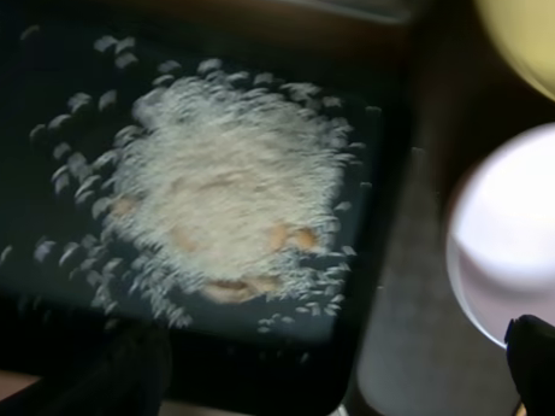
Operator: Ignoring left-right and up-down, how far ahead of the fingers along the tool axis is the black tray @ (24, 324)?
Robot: 10.0 centimetres from the fingertips.
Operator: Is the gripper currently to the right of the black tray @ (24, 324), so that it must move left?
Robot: Yes.
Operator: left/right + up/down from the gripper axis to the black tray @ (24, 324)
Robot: You'd move 18.2 centimetres to the left and 9.3 centimetres down.
